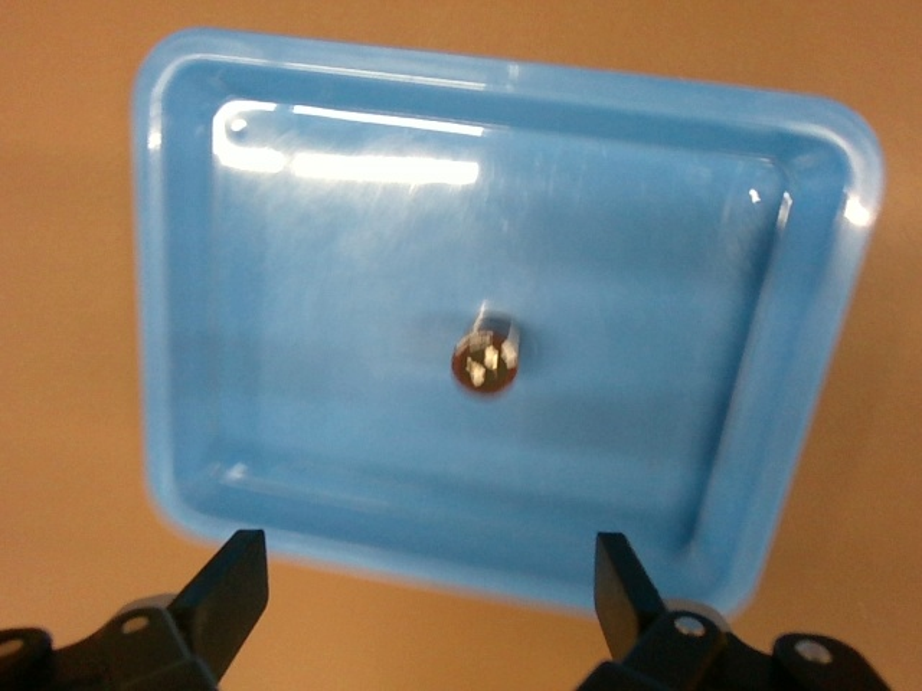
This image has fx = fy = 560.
<question>Shift the hand to face the blue tray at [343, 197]: how much over and up or down?
A) left: 2.0 inches, up: 5.1 inches B) left: 2.0 inches, down: 5.1 inches C) right: 2.0 inches, down: 5.1 inches D) right: 2.0 inches, up: 5.1 inches</question>
<answer>A)</answer>
<question>Estimate the camera's range to the blue tray.
A) 16.2 inches B) 11.1 inches C) 7.7 inches D) 5.3 inches</question>
<answer>B)</answer>
